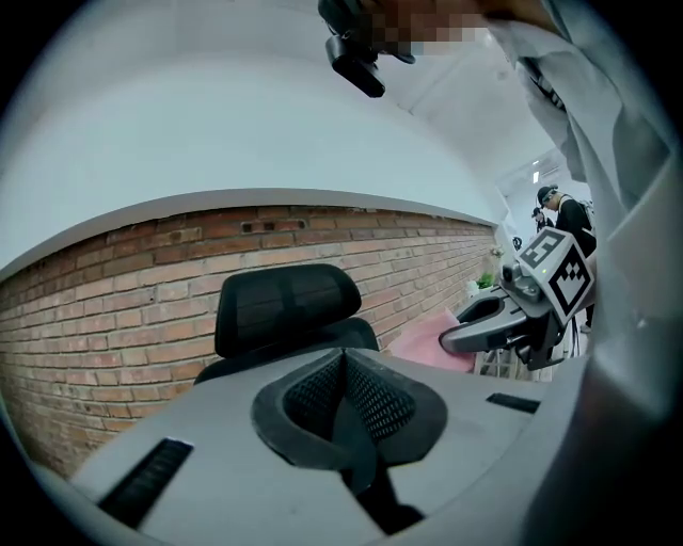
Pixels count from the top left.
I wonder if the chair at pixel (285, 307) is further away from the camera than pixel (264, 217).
No.

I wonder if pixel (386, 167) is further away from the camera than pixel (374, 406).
Yes.

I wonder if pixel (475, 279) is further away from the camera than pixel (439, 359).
Yes.

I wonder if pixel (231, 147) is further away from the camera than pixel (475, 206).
No.

